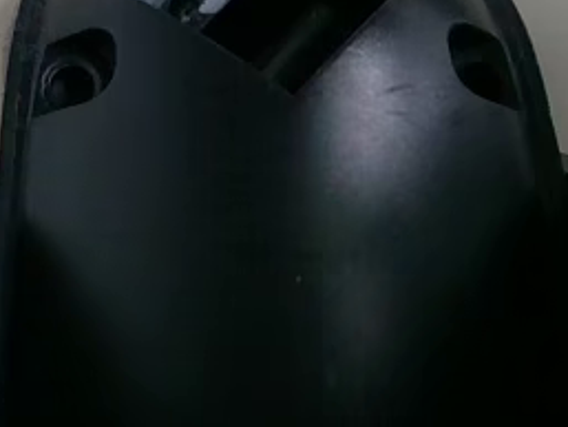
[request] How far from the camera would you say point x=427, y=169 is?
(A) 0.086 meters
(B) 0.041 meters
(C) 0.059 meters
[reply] (A) 0.086 meters
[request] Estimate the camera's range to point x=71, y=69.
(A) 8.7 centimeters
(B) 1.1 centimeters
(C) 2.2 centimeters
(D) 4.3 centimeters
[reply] (A) 8.7 centimeters
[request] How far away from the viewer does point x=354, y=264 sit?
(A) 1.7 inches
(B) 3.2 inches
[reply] (B) 3.2 inches
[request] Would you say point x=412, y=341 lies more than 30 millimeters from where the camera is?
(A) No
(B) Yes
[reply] (B) Yes
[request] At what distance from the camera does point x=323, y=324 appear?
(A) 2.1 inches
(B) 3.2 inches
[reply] (B) 3.2 inches
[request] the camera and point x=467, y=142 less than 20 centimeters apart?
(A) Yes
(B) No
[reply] (A) Yes
